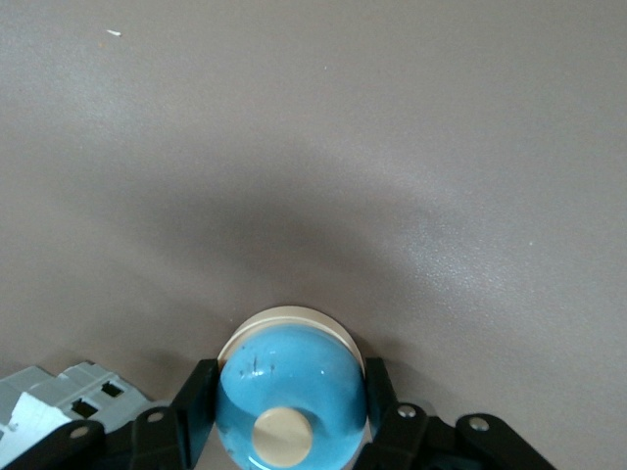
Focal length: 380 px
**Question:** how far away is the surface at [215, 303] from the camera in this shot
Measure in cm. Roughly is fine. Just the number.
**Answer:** 17

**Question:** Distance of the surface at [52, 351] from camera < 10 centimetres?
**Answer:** No

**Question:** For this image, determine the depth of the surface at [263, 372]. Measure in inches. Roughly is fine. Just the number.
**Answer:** 5

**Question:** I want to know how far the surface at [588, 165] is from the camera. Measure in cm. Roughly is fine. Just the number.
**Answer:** 15

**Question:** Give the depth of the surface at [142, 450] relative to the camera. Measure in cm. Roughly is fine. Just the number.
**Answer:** 9

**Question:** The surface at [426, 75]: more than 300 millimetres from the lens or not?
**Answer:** No

